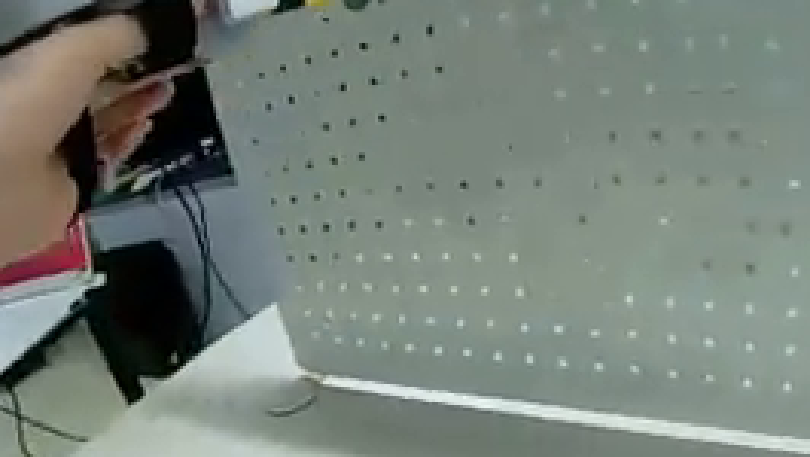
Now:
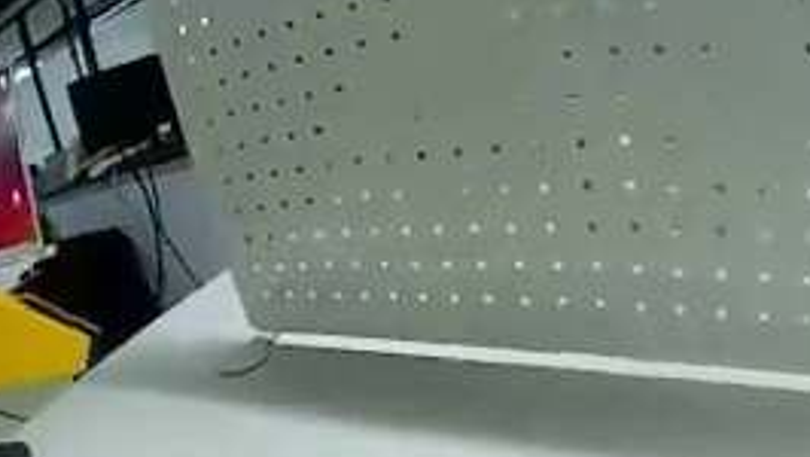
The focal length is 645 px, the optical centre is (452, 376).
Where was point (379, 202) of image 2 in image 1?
[425, 256]
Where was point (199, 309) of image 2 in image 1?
[247, 344]
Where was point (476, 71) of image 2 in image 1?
[523, 144]
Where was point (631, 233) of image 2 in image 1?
[663, 300]
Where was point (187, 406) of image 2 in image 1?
[235, 442]
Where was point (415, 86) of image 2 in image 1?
[464, 154]
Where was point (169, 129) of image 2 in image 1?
[212, 144]
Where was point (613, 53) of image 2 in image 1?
[654, 135]
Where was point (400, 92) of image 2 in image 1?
[449, 159]
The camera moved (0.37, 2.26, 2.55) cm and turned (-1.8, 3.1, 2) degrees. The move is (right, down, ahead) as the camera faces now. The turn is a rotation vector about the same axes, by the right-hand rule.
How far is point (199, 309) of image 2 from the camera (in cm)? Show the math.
Match in image 1: (247, 344)
Lens distortion: too large to triangulate
Estimated depth: about 68.0 cm
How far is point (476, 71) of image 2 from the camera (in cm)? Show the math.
Match in image 1: (523, 144)
Lens distortion: too large to triangulate
Estimated depth: about 33.8 cm
